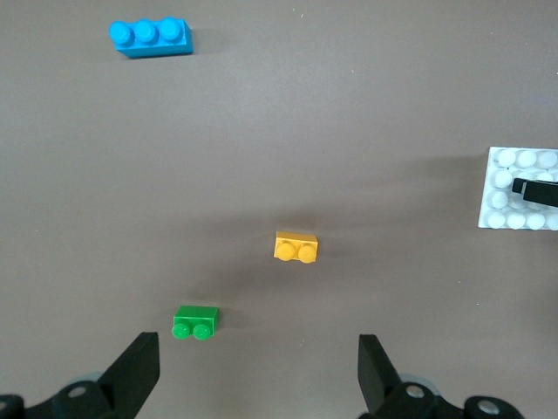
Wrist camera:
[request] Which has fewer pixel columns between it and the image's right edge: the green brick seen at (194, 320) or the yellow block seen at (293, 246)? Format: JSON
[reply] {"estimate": "the yellow block"}
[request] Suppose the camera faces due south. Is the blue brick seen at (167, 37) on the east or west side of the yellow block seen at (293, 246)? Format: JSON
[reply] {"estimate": "east"}
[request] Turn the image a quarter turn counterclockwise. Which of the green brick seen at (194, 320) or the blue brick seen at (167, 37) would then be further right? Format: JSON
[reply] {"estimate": "the green brick"}
